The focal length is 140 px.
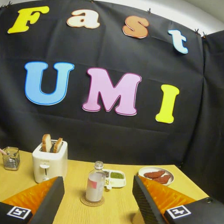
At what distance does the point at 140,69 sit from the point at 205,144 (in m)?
0.889

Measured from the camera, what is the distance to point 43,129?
803 millimetres

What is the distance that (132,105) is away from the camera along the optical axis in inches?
36.88

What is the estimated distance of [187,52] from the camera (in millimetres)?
1066

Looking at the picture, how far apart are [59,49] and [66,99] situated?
0.391m

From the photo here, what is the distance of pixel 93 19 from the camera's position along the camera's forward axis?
0.841 m

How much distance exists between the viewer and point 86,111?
2.831 ft

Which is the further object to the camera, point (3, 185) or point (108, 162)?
point (108, 162)

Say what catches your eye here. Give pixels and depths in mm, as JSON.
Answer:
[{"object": "round coaster", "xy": [91, 203], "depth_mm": 411}, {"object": "bottle", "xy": [96, 183], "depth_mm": 404}, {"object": "cup", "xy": [138, 220], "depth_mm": 296}, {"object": "toaster", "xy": [50, 160], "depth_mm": 451}]

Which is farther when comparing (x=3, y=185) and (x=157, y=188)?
(x=3, y=185)

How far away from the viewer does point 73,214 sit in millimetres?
334

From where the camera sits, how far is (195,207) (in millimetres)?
60

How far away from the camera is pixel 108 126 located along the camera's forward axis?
2.969ft

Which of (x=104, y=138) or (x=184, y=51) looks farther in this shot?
(x=184, y=51)

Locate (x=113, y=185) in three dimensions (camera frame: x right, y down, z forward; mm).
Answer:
(13, 375, 555)

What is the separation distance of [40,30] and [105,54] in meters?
0.517

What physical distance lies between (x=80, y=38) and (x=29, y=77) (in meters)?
0.452

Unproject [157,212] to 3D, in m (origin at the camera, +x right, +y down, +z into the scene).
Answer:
(0.034, 0.078, 0.069)
